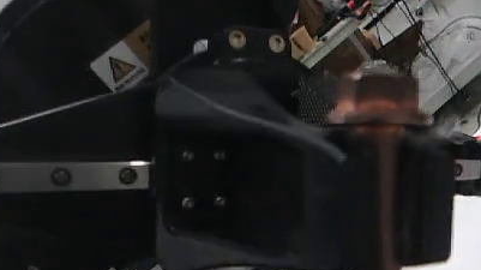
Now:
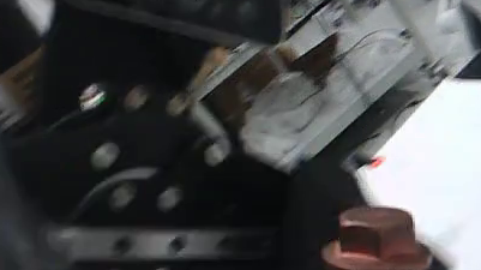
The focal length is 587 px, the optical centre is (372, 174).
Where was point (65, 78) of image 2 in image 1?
moved
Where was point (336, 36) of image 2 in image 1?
[420, 24]
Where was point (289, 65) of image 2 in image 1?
[373, 53]
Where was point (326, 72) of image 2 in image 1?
[411, 59]
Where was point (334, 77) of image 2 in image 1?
[419, 64]
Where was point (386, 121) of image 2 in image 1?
[472, 109]
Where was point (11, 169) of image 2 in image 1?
moved
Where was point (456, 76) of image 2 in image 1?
out of view
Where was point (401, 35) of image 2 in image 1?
out of view
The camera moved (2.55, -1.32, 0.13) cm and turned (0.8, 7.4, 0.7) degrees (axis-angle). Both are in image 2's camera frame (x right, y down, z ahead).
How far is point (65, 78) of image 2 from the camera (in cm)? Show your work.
Match in image 1: it moved, so can't triangulate
Depth: about 17.1 cm
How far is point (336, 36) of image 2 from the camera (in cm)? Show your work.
Match in image 1: (420, 24)
Lens distortion: small
With the camera's turn undone = (420, 24) rotated by (-0.8, -7.4, -0.7) degrees = (342, 33)
Parallax in x = 342 - 336 = 6 px, too small to triangulate
Depth: about 262.1 cm
